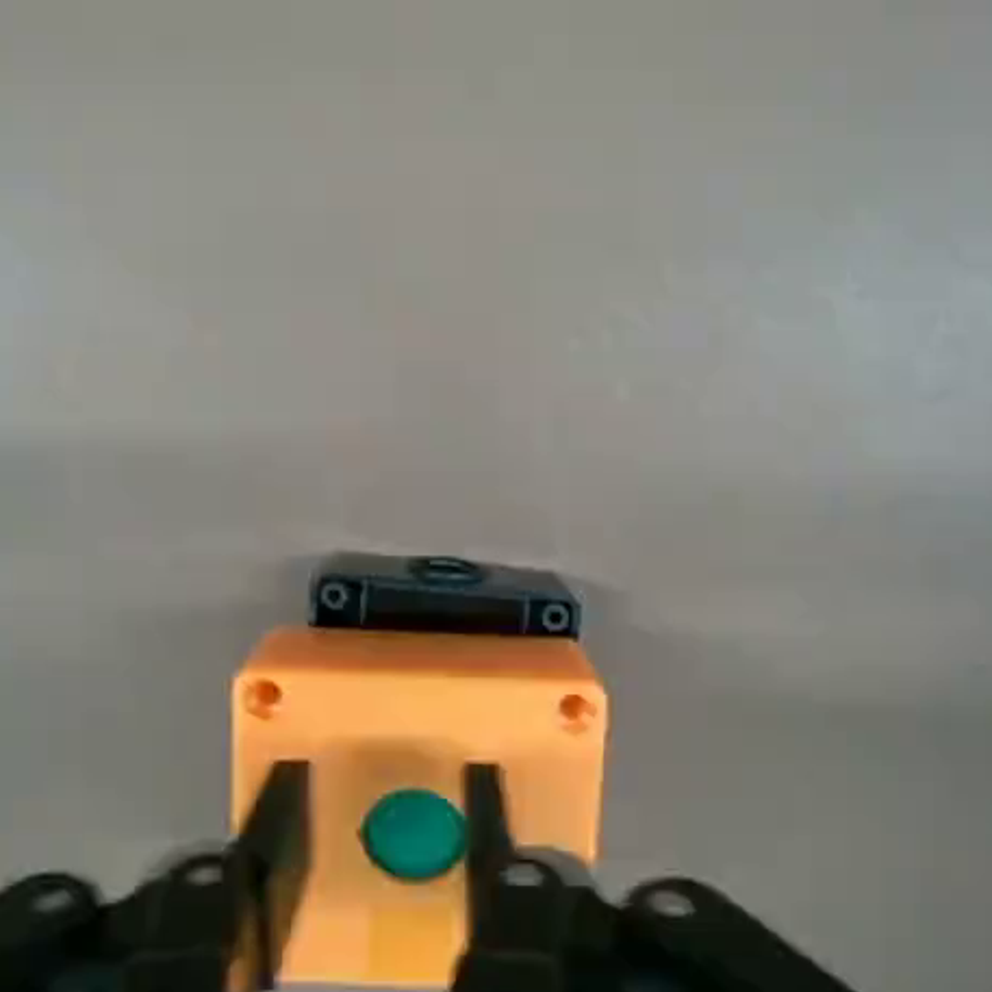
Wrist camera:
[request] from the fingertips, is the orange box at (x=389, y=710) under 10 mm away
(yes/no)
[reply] No
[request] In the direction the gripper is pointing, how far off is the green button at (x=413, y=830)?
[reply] 13 mm or so.
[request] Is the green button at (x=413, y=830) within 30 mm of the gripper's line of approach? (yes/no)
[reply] Yes
